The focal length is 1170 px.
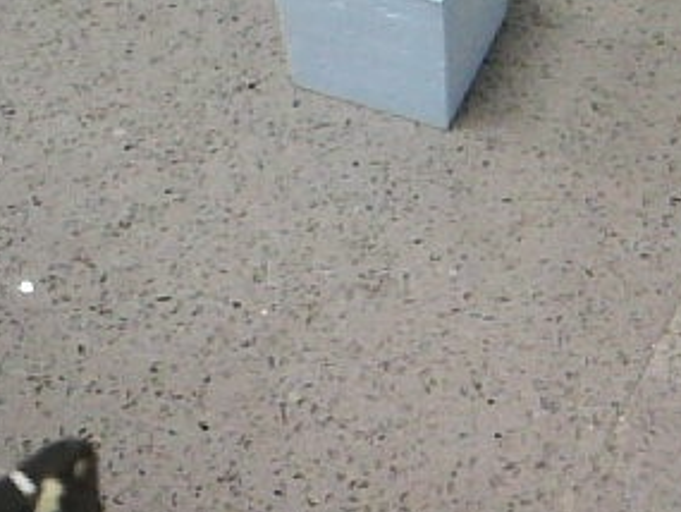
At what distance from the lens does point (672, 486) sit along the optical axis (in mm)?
319

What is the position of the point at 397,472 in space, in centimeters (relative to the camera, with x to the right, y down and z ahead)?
(1.6, 6.0, 32.9)

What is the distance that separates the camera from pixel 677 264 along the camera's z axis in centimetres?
35.7

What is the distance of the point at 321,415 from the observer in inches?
13.43

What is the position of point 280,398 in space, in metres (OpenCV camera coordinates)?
(-0.017, 0.041, 0.345)

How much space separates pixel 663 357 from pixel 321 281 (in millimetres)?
106

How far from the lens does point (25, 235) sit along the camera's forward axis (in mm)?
387

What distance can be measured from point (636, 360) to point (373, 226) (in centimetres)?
9.3

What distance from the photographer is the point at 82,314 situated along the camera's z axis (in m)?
0.368

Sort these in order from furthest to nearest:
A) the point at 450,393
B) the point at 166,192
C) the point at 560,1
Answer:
the point at 560,1, the point at 166,192, the point at 450,393

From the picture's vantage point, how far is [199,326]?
0.361 m

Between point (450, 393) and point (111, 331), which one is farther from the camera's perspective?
point (111, 331)

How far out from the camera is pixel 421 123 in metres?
0.397

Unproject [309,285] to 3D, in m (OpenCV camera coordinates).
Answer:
(-0.009, 0.009, 0.366)

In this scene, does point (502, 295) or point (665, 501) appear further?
point (502, 295)

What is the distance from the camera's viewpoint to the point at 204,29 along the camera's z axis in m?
0.431

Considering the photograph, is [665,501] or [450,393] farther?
[450,393]

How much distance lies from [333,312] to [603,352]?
8.2 cm

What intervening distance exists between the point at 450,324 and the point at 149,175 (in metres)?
0.114

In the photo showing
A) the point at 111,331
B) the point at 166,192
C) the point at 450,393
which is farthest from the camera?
the point at 166,192

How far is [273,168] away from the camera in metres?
0.392

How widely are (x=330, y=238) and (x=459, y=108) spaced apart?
6.7cm

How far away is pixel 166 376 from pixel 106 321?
28 mm
